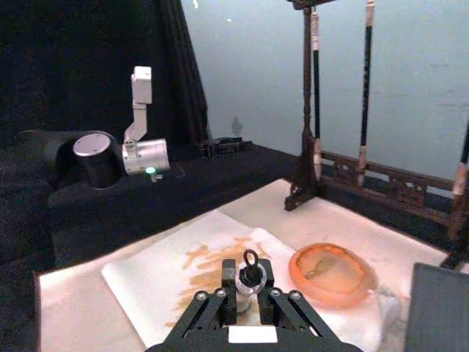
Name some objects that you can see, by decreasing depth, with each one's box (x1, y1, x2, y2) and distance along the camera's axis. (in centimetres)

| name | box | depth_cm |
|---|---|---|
| black curtain | [0, 0, 207, 146] | 88.0 |
| white paper sheet | [102, 211, 399, 352] | 41.1 |
| orange ceramic bowl | [289, 243, 377, 307] | 37.1 |

